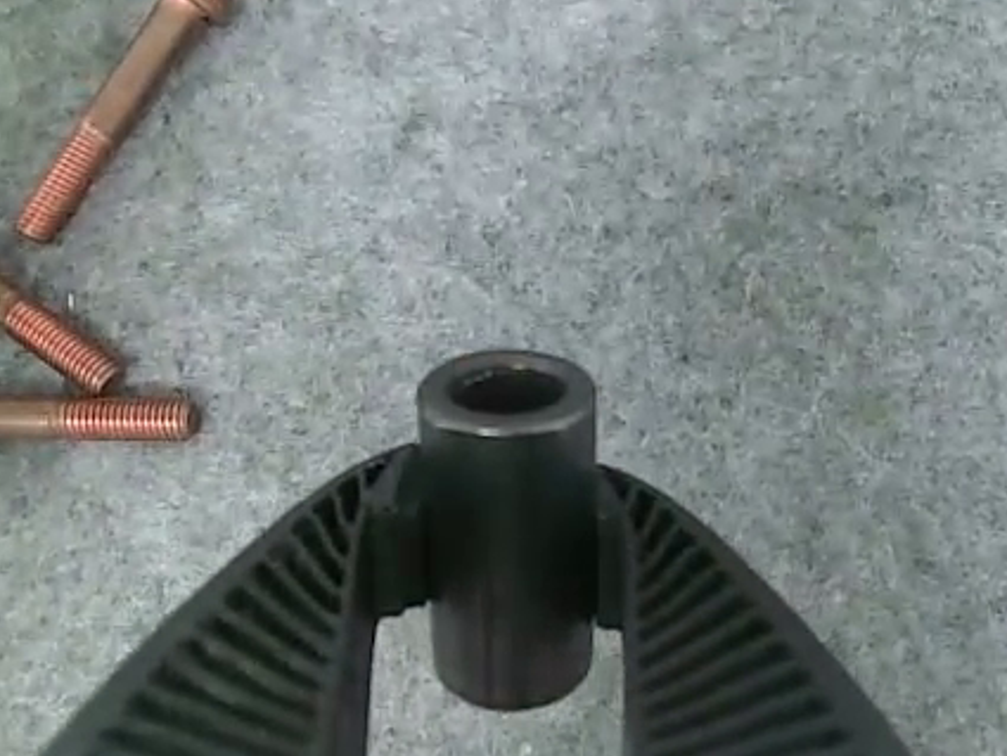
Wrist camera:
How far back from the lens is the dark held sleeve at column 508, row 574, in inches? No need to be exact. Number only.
5
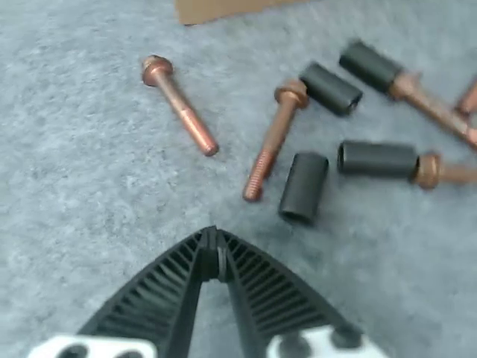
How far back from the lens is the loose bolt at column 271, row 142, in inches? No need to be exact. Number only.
7
